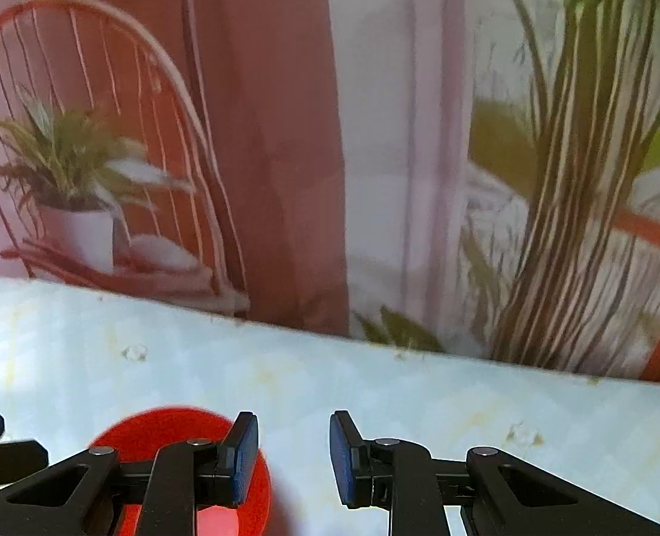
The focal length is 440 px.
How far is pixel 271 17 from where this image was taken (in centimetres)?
27.7

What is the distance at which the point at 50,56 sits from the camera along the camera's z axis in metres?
0.343

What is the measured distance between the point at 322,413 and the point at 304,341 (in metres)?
0.080

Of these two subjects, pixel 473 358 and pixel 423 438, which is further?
pixel 473 358

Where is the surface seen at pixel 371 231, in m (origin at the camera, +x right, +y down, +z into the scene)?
(0.034, -0.030, 0.364)

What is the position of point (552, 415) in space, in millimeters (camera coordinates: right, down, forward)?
(160, 100, 278)

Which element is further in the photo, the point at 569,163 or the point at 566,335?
the point at 566,335

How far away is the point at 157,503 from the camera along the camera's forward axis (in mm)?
65

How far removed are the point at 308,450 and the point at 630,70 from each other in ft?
1.058

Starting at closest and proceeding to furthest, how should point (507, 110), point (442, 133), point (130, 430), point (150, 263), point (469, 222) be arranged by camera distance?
point (130, 430)
point (507, 110)
point (442, 133)
point (469, 222)
point (150, 263)

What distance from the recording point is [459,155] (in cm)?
29.9

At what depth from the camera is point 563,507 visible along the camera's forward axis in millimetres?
60

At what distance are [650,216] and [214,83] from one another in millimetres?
338

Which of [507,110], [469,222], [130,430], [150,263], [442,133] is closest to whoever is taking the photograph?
[130,430]

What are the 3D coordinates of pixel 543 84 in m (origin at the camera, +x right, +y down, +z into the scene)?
(0.137, -0.120, 0.246)

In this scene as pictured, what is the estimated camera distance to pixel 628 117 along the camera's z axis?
232mm

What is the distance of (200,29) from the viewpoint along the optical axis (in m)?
0.295

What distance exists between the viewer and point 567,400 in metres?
0.288

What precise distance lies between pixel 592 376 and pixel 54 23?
0.569 metres

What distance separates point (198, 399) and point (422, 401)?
0.531 ft

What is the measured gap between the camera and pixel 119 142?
15.14 inches

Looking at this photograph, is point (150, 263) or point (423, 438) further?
point (150, 263)

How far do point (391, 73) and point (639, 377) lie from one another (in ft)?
1.060
